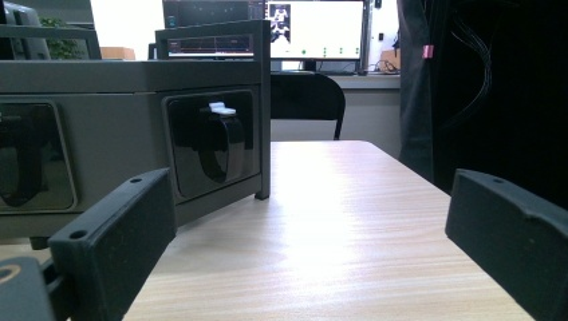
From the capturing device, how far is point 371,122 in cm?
173.0

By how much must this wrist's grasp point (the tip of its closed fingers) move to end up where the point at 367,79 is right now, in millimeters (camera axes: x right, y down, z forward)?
(465, -463, 1528)

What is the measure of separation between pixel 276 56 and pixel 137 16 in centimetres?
299.7

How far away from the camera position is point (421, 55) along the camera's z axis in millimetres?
1274

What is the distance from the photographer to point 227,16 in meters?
1.773

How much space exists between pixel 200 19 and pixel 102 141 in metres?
1.798

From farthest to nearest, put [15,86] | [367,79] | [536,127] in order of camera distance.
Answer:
1. [367,79]
2. [536,127]
3. [15,86]

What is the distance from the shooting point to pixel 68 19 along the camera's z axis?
155.84 inches

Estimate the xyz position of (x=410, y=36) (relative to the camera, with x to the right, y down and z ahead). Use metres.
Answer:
(0.573, -0.559, 1.309)

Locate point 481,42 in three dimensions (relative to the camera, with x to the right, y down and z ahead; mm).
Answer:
(821, -492, 1200)

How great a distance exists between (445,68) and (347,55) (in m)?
0.670

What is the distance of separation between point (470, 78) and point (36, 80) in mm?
1442

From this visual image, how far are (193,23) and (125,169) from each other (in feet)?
5.936

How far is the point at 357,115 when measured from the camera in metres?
1.718

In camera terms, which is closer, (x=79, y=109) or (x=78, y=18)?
(x=79, y=109)

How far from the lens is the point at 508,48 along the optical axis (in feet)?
3.707

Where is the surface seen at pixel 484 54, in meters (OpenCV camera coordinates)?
(0.817, -0.434, 1.178)

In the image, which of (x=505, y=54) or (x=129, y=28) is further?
(x=129, y=28)

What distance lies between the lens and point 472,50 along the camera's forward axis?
1.217 meters

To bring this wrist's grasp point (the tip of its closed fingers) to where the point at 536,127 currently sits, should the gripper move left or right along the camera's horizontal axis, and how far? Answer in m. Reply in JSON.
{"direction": "right", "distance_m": 0.928}

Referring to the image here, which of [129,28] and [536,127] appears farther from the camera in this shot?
[129,28]

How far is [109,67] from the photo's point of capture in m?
0.215

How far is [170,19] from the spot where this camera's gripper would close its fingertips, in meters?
1.988

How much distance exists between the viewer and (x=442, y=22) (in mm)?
1215

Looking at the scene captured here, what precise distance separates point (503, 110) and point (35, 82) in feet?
4.687

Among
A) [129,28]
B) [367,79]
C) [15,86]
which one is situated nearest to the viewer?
[15,86]
